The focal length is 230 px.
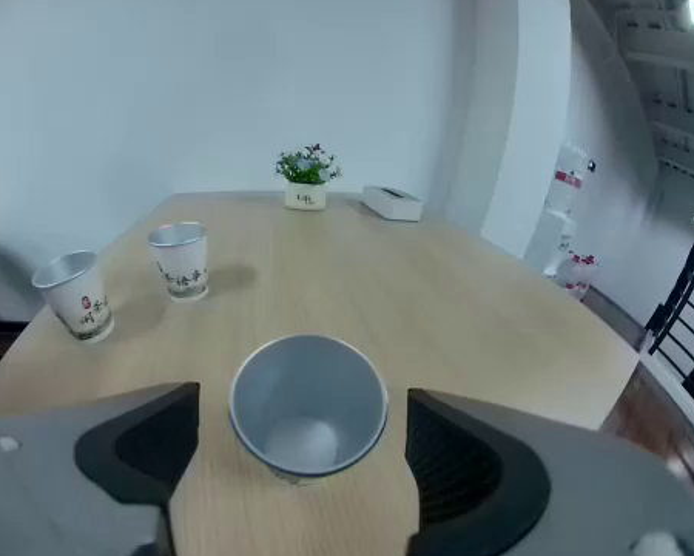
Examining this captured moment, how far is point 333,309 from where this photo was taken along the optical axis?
0.292 metres

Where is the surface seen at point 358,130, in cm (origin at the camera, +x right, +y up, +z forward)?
(6.1, 54.7, 79.6)

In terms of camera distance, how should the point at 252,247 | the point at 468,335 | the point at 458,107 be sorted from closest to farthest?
1. the point at 468,335
2. the point at 252,247
3. the point at 458,107

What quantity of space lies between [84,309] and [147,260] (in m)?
0.197

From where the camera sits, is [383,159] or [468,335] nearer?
[468,335]

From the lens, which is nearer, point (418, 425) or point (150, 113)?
point (418, 425)

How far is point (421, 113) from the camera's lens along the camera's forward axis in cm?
82.9

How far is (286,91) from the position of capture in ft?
2.129

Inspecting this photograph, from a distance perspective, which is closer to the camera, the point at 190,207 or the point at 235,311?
the point at 235,311

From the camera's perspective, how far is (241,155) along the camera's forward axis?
705mm

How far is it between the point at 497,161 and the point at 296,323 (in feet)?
3.220

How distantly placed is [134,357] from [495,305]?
1.659 ft

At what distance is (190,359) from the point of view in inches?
7.17

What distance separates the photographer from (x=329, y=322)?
27.0cm

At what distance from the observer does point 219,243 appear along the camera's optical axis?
0.397 m

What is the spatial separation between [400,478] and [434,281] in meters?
0.316

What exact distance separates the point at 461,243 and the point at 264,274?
528 millimetres

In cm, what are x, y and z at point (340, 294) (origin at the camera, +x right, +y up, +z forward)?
(-0.9, -2.3, 32.5)

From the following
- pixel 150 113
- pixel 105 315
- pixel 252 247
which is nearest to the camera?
pixel 105 315

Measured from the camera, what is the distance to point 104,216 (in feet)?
1.955

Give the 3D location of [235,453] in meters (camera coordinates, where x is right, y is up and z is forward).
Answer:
(-0.073, -0.125, 0.128)

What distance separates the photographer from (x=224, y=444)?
0.131m

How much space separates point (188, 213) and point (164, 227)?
384 millimetres
